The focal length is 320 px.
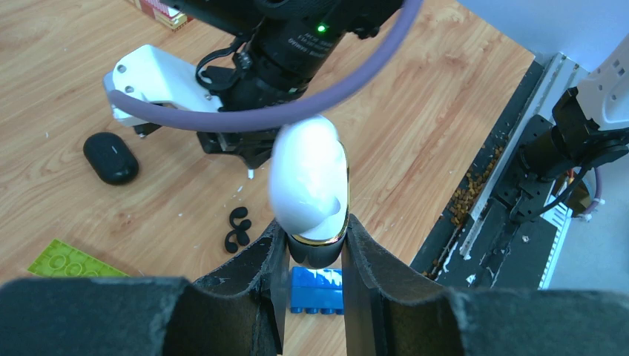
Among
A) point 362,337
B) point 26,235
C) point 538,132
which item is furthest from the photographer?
point 538,132

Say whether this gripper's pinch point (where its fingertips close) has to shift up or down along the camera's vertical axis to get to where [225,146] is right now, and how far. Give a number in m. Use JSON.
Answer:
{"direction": "up", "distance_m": 0.045}

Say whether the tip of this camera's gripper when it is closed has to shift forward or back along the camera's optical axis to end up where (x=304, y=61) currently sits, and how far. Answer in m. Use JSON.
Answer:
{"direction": "forward", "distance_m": 0.079}

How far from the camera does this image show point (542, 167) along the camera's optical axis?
451 mm

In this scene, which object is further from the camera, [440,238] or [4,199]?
[440,238]

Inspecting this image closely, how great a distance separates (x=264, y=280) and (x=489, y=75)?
2.016 feet

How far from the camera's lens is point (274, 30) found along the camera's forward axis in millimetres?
217

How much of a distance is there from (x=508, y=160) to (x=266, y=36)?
42.1 centimetres

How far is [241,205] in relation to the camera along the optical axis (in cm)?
36.7

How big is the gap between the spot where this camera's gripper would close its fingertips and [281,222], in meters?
0.040

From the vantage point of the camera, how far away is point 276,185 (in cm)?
11.1

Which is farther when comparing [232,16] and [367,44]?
[367,44]

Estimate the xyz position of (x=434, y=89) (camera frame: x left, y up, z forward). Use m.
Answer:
(-0.184, 0.148, 0.515)

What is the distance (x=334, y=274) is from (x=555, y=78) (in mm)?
589

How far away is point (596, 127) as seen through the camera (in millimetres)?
356

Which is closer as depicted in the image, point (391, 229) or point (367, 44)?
point (391, 229)

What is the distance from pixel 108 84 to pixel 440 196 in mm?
386

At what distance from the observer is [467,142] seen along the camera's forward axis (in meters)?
0.483

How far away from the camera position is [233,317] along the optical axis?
47 millimetres

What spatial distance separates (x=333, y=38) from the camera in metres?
0.210

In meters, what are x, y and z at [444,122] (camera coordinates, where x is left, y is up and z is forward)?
(-0.190, 0.089, 0.490)

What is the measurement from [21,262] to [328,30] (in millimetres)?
348

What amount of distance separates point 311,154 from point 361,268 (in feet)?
0.153

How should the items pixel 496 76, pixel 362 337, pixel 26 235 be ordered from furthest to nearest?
pixel 496 76 → pixel 26 235 → pixel 362 337

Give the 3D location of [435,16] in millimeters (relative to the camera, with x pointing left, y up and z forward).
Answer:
(-215, 309, 597)

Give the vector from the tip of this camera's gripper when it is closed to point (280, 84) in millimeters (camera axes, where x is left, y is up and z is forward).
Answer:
(29, 91, 95)

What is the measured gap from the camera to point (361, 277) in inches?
3.19
